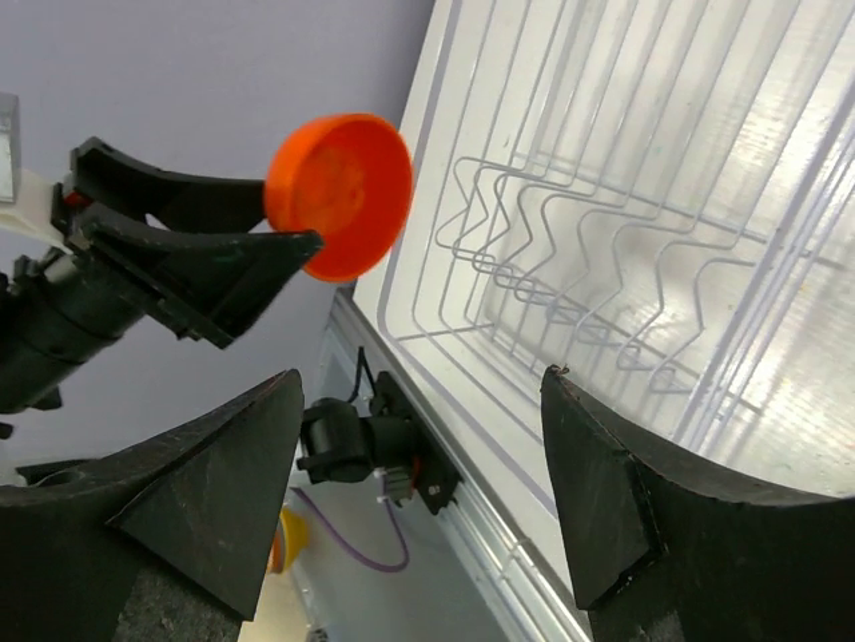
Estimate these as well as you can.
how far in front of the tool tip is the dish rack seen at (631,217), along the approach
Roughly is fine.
241 mm
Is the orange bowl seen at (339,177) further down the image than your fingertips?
No
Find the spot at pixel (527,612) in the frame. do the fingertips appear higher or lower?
Higher
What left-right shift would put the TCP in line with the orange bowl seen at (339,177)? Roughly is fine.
Left 64 mm
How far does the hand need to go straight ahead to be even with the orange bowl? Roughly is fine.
223 mm
